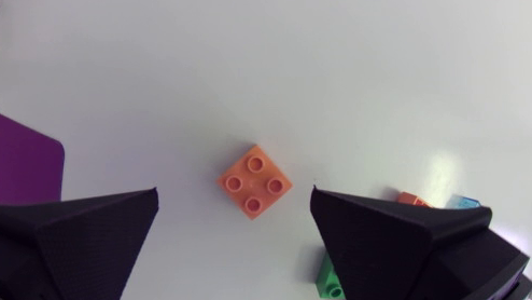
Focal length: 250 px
Relative to the photo, should the orange brick at (254, 181) be pushed down or up so it arrives at the small green brick at (331, 290)? Answer in JSON.
=> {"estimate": "down"}
Hey, quick question: would the orange brick at (254, 181) be narrow enough for the gripper if the fingers open to 0.01 meters? Answer in JSON.
=> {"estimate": false}
